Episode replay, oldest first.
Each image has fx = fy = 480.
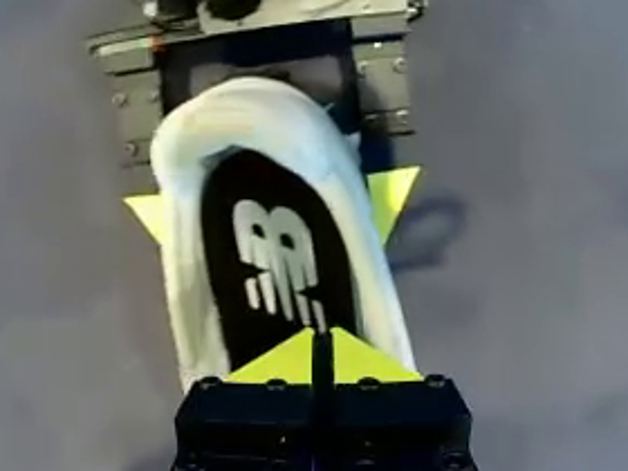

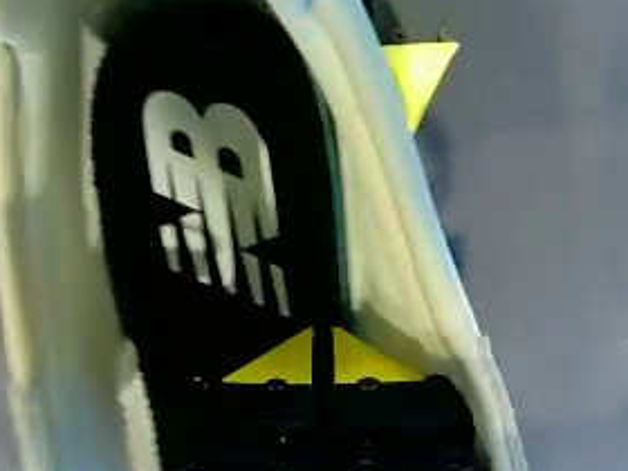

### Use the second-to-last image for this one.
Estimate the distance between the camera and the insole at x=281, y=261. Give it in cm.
19.3 cm

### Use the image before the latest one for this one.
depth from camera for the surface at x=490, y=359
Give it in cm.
24.0 cm

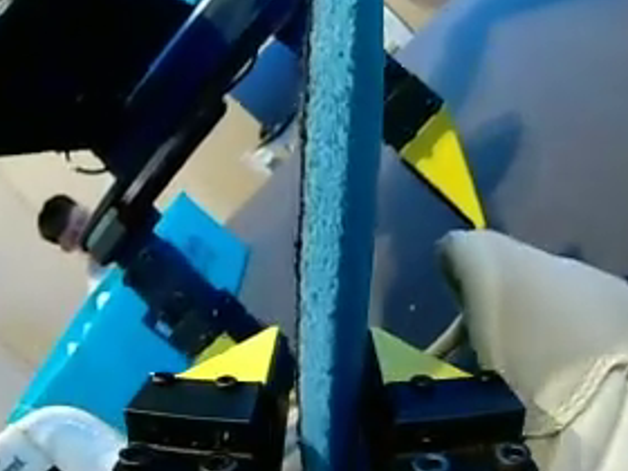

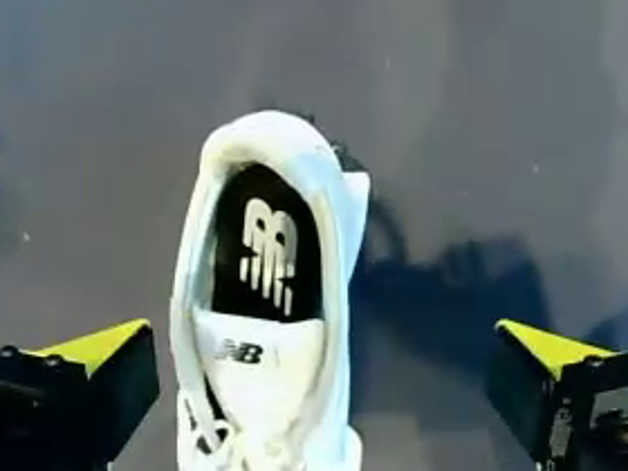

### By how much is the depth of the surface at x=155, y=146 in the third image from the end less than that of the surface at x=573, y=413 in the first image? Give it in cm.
13.3 cm

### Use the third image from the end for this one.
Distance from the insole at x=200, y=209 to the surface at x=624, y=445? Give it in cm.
23.7 cm

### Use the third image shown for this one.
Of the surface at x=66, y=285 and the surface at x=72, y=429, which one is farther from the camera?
the surface at x=66, y=285

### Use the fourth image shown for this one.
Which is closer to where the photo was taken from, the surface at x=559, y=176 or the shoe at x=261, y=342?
the shoe at x=261, y=342

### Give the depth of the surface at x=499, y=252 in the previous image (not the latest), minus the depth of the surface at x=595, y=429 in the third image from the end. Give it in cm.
-9.5 cm

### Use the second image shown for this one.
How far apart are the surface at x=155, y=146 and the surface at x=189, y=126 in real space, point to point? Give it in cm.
1.0 cm

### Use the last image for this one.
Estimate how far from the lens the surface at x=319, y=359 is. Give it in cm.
19.7 cm

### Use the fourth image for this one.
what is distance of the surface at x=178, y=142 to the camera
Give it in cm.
29.6 cm

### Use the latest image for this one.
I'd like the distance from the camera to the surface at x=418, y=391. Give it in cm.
28.7 cm

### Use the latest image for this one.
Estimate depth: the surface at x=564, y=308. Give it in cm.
28.1 cm

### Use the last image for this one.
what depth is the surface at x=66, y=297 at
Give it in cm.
30.1 cm

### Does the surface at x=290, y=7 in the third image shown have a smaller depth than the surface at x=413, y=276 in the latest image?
yep

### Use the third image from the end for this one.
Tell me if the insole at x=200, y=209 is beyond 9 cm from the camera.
yep

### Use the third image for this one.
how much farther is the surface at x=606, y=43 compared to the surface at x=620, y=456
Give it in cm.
22.4 cm

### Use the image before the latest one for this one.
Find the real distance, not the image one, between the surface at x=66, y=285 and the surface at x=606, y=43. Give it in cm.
232.9 cm

